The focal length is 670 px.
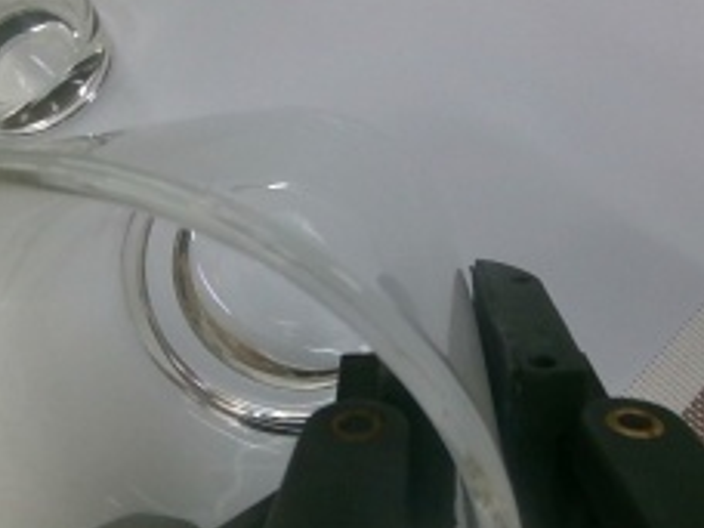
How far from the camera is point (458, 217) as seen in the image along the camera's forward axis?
0.216m

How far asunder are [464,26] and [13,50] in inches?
6.87

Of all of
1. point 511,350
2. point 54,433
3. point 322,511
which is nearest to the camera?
point 322,511

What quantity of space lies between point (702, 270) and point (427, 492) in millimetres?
156

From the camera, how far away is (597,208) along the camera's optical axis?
0.686 ft

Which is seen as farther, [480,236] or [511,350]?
[480,236]

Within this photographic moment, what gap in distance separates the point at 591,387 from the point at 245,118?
194mm

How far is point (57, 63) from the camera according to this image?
26.4 cm

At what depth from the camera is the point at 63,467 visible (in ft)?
0.542

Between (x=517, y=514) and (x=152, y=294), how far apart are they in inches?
5.03

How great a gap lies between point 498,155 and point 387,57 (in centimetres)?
5.8

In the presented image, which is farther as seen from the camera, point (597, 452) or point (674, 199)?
point (674, 199)

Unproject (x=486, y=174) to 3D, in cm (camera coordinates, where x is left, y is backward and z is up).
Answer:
(-4.5, -22.0, 3.0)

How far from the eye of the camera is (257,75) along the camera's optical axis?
0.253m

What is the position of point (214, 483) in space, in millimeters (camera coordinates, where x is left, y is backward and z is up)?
(34, -167, -54)

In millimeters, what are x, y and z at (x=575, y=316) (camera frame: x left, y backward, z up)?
(-67, -197, -16)

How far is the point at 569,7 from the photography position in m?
0.241

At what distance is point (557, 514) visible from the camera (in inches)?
2.95

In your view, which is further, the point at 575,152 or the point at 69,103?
the point at 69,103

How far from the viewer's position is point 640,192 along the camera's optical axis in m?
0.208

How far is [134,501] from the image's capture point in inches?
6.51

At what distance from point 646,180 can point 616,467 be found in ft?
0.561

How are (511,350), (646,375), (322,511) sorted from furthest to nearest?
1. (646,375)
2. (511,350)
3. (322,511)
